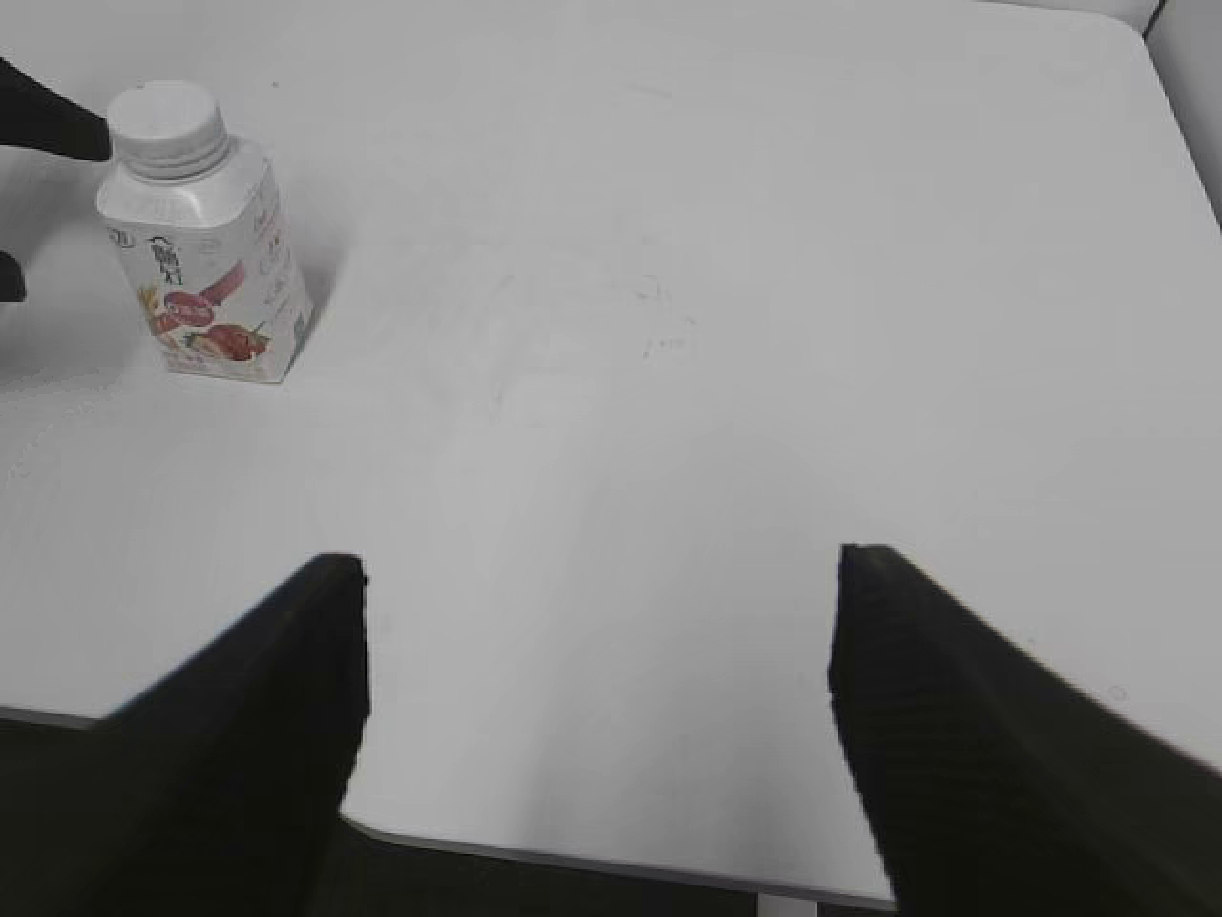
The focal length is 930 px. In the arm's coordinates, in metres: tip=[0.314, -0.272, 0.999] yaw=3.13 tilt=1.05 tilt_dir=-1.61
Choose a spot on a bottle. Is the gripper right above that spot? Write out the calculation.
Bottle: pixel (188, 201)
Going straight down, the gripper lands: below the picture
Offset right in the picture ≈ -0.147 m
Offset up in the picture ≈ 0.231 m
Picture right, in the arm's axes = (cos(yaw), sin(yaw)) = (cos(3.13), sin(3.13)) = (-1.000, 0.012)
Picture up, in the arm's axes = (-sin(yaw), cos(yaw)) = (-0.012, -1.000)
Move = offset right · picture right + offset up · picture up = -0.147 · (-1.000, 0.012) + 0.231 · (-0.012, -1.000) = (0.144, -0.233) m
Target = tip + move = (0.314, -0.272) + (0.144, -0.233) = (0.458, -0.505) m
Length of the move = √(0.144² + (-0.233)²) = 0.274 m
Lined up (within 0.02 m)? 0.274 ≥ 0.02, so no
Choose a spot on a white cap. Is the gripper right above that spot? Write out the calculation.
White cap: pixel (167, 128)
Going straight down, the gripper lands: below the picture
Offset right in the picture ≈ -0.150 m
Offset up in the picture ≈ 0.244 m
Picture right, in the arm's axes = (cos(yaw), sin(yaw)) = (cos(3.13), sin(3.13)) = (-1.000, 0.012)
Picture up, in the arm's axes = (-sin(yaw), cos(yaw)) = (-0.012, -1.000)
Move = offset right · picture right + offset up · picture up = -0.150 · (-1.000, 0.012) + 0.244 · (-0.012, -1.000) = (0.147, -0.246) m
Target = tip + move = (0.314, -0.272) + (0.147, -0.246) = (0.461, -0.518) m
Length of the move = √(0.147² + (-0.246)²) = 0.287 m
Lined up (within 0.02 m)? 0.287 ≥ 0.02, so no
